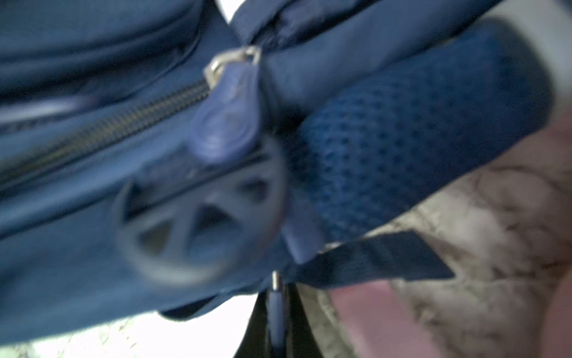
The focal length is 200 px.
Farther one, the point at (397, 294) or the point at (417, 22)? Answer in JSON. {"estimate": "point at (397, 294)"}
how far between the point at (417, 22) and the point at (417, 301)
Measure in millimeters. Answer in JSON. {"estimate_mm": 98}
Work out how far the point at (407, 320) is from the camera's viewpoint. Measure in millimeters. Answer in JSON. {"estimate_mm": 84}
Need depth of the point at (259, 312) from the camera. Measure in millimeters. Answer in JSON. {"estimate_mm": 71}
How far is the point at (476, 304) from me, looking through this camera in millimeters? Answer in JSON. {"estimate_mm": 80}
Give the depth of the point at (417, 301) relative to the camera. Measure in millimeters. Answer in JSON. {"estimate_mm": 85}
How far off is the point at (259, 312) from the point at (476, 304) in millimeters? Answer in JSON. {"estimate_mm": 87}
